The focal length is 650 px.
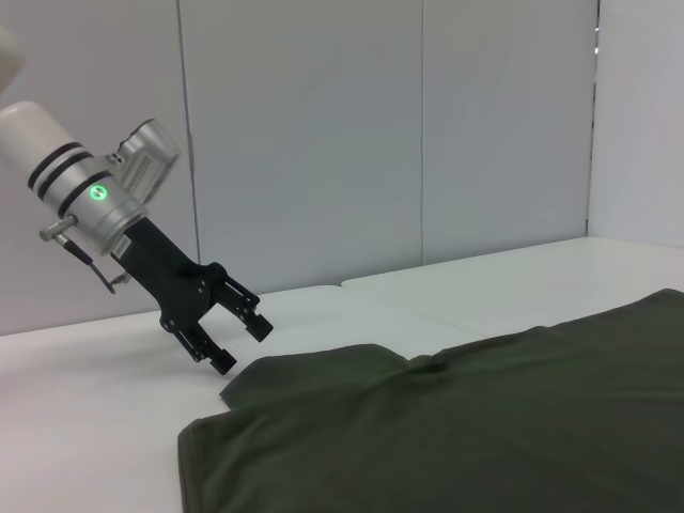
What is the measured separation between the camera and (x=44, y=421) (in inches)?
21.02

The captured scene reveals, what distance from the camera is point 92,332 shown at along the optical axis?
0.77m

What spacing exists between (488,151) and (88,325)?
0.71 meters

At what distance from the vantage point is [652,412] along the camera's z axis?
0.50 m

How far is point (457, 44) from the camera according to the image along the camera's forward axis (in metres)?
1.05

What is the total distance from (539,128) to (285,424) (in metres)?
0.88

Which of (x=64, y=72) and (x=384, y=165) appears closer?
(x=64, y=72)

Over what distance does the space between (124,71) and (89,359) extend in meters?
0.35

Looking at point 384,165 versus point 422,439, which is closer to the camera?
point 422,439

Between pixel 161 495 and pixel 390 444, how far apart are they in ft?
0.51

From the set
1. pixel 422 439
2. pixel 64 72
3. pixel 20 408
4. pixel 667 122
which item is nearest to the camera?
pixel 422 439

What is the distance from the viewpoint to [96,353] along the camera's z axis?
0.70 metres

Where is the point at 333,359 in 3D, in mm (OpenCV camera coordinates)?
(-14, 98, 624)

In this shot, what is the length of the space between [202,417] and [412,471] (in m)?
0.20

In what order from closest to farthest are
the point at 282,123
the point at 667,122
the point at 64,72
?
the point at 64,72, the point at 282,123, the point at 667,122

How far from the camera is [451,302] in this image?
2.795 ft

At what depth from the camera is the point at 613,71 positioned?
1190 millimetres

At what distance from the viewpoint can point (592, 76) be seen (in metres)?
1.22

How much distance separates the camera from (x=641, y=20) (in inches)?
44.41

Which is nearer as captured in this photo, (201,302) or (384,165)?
(201,302)

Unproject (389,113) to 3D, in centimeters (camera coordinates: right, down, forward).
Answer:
(6.5, -22.6, 101.1)

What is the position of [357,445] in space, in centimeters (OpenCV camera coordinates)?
(0.7, 13.1, 45.6)
